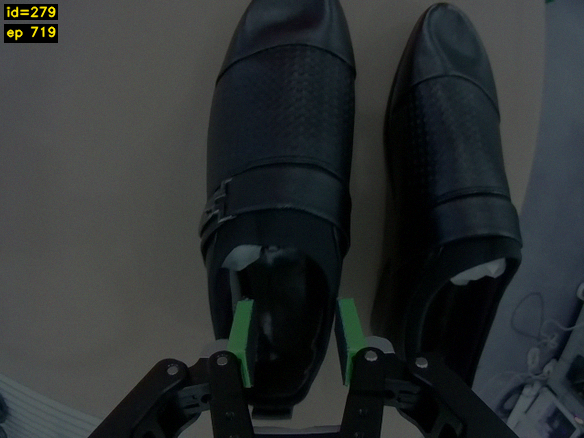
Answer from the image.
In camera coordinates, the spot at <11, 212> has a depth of 22.5 cm.
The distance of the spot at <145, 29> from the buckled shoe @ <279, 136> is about 15.0 cm.
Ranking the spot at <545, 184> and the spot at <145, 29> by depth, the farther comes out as the spot at <545, 184>.
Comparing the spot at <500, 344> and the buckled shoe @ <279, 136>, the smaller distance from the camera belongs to the buckled shoe @ <279, 136>.
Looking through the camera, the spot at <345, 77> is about 17.3 cm away.
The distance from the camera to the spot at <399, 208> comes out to 19.9 cm.
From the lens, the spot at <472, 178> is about 15.8 cm away.
